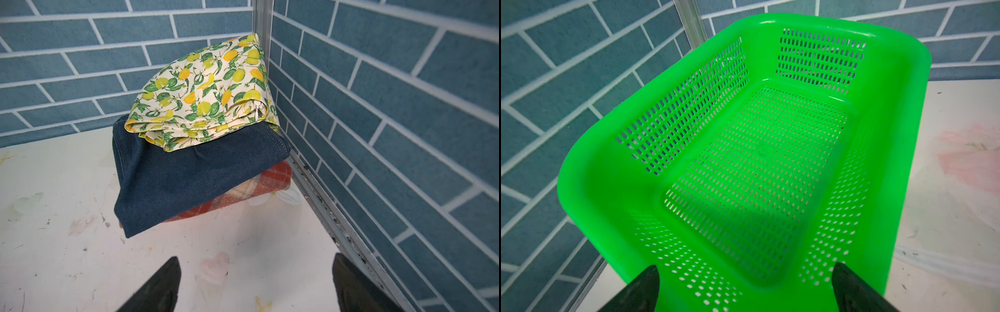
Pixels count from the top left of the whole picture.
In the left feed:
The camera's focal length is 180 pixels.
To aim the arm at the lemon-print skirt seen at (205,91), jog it 7cm to the left and 6cm up.
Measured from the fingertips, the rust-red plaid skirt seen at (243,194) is 16cm away.
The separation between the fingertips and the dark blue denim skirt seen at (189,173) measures 15cm.
